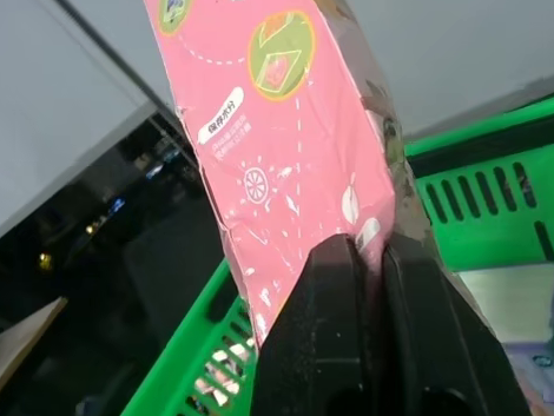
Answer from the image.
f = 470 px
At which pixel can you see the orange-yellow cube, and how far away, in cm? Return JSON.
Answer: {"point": null, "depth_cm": null}
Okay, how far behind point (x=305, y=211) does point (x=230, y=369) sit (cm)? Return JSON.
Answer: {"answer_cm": 27.0}
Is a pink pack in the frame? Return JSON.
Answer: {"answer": true}
